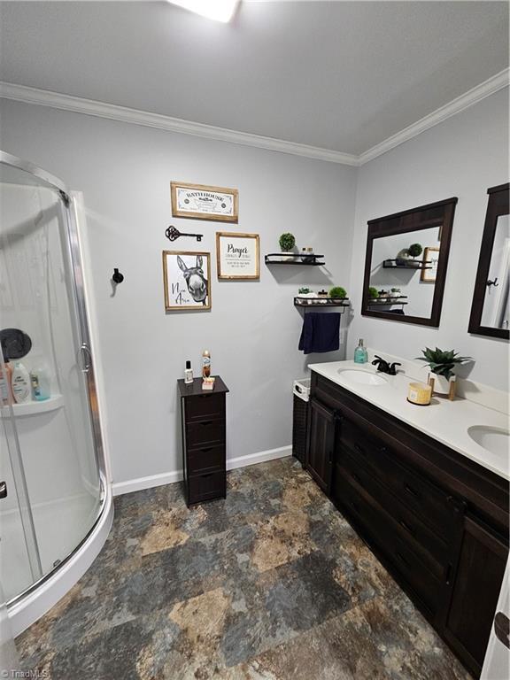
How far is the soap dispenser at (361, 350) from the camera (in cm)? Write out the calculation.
Edges: (361, 338), (361, 364)
True span ≈ 21.7 cm
Span in the image = 364 - 338 = 26 px
Focal length ≈ 280 px
Depth = focal length × true span / span in the image = 280 × 21.7 / 26 = 233.7 cm
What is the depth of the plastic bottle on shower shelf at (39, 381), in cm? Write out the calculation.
Edges: (38, 366), (42, 401)
True span ≈ 21.5 cm
Span in the image = √((42 - 38)² + (401 - 366)²) = 35 px
Depth = focal length × true span / span in the image = 280 × 21.5 / 35 = 172.0 cm
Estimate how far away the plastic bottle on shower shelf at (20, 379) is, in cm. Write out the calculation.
Edges: (18, 361), (23, 403)
True span ≈ 25.2 cm
Span in the image = √((23 - 18)² + (403 - 361)²) = 42 px
Depth = focal length × true span / span in the image = 280 × 25.2 / 42 = 168.0 cm
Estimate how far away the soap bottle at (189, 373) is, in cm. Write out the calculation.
Edges: (188, 360), (188, 384)
True span ≈ 17.7 cm
Span in the image = 384 - 360 = 24 px
Depth = focal length × true span / span in the image = 280 × 17.7 / 24 = 206.5 cm
